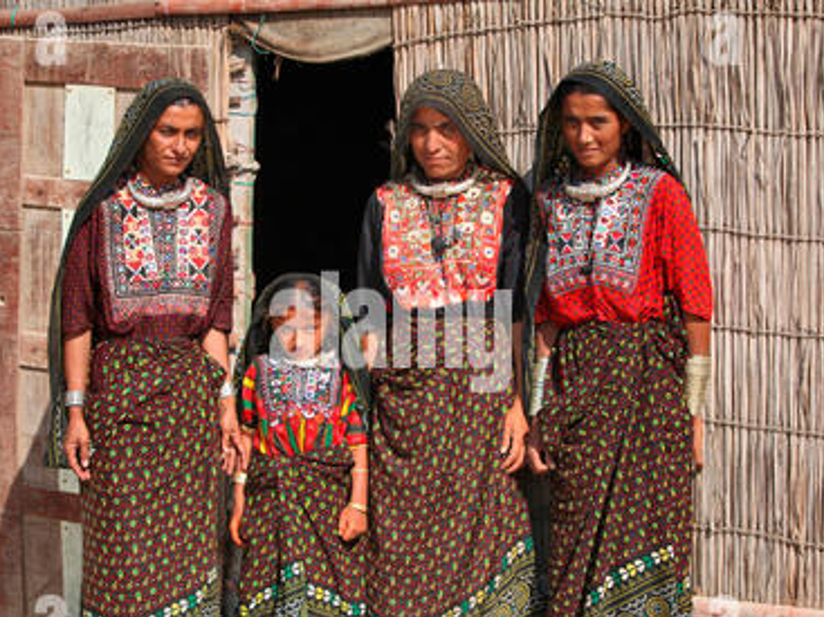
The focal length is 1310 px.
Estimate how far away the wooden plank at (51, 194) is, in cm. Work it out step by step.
Edge pixels: (22, 188), (86, 191)
Real size ≈ 25.1 cm
Size in pixels = √((86 - 22)² + (191 - 188)²) = 64 px
Depth = focal length · real size / size in pixels = 1310 · 25.1 / 64 = 513.8 cm
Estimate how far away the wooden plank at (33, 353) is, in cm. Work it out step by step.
Edge pixels: (33, 332), (33, 368)
Real size ≈ 14.4 cm
Size in pixels = 368 - 332 = 36 px
Depth = focal length · real size / size in pixels = 1310 · 14.4 / 36 = 524.0 cm
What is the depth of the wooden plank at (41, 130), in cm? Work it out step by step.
Edge pixels: (45, 85), (42, 175)
Real size ≈ 35.6 cm
Size in pixels = √((45 - 42)² + (175 - 85)²) = 90 px
Depth = focal length · real size / size in pixels = 1310 · 35.6 / 90 = 518.2 cm
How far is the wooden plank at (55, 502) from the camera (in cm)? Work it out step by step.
Edge pixels: (22, 499), (81, 509)
Real size ≈ 23.6 cm
Size in pixels = √((81 - 22)² + (509 - 499)²) = 60 px
Depth = focal length · real size / size in pixels = 1310 · 23.6 / 60 = 515.3 cm
